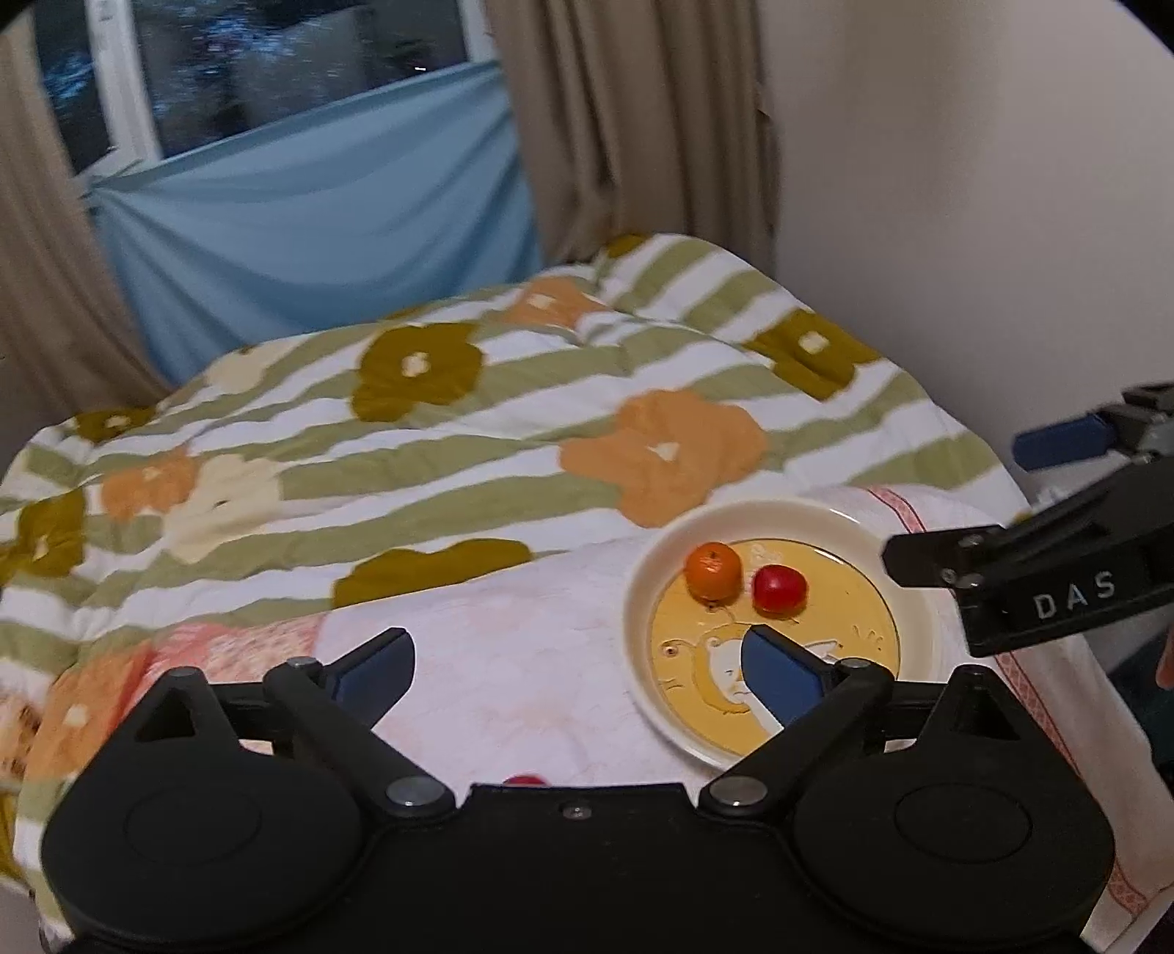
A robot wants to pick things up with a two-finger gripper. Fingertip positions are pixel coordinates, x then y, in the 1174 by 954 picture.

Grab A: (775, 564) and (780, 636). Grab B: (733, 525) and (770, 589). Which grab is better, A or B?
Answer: A

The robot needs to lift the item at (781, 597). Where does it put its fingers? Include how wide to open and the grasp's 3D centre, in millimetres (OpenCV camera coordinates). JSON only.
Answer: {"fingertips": [[758, 564], [797, 635]], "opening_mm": 61, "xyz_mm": [130, 57, 336]}

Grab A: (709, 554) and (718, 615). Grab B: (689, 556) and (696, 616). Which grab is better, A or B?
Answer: A

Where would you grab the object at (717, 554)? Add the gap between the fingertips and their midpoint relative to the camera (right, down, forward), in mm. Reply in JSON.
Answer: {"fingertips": [[671, 619], [748, 547]], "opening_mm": 80, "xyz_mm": [89, 47, 352]}

